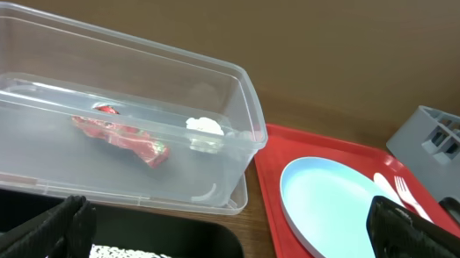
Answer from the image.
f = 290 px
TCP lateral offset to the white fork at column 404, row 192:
Right 269 millimeters
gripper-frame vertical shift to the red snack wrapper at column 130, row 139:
Down 53 millimeters
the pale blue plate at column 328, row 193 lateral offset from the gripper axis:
Right 132 millimeters
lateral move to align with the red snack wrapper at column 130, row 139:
Left 84 millimeters
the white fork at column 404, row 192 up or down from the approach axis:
Down
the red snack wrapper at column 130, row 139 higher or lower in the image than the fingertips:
Higher
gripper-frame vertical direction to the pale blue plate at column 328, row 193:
Down
